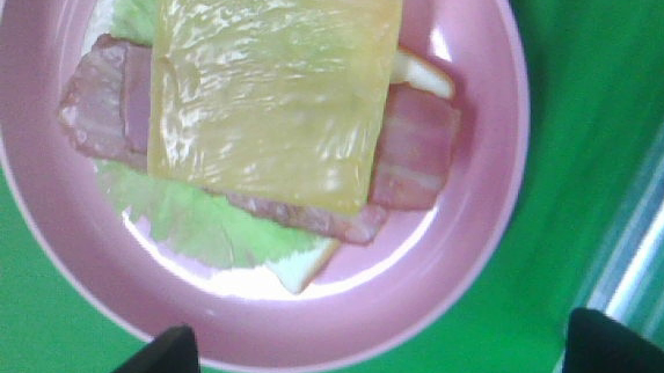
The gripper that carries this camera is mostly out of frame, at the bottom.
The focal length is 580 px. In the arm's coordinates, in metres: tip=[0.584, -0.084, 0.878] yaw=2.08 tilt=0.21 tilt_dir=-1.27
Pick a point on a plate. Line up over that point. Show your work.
Plate: at (382, 291)
Where the gripper would land: (418, 217)
Error right in the image ≈ -0.016 m
Error up in the image ≈ -0.043 m
Image right, in the arm's axes = (cos(yaw), sin(yaw)) = (cos(2.08), sin(2.08)) = (-0.487, 0.873)
Image up, in the arm's axes = (-sin(yaw), cos(yaw)) = (-0.873, -0.487)
Move = error right * image right + error up * image up = -0.016 * (-0.487, 0.873) + (-0.043) * (-0.873, -0.487) = (0.045, 0.007) m
New position = tip + move = (0.584, -0.084) + (0.045, 0.007) = (0.629, -0.077) m
Length of the move = sqrt(0.045^2 + 0.007^2) = 0.046 m
Lined up before moving (within 0.02 m)? 0.046 >= 0.02, so no
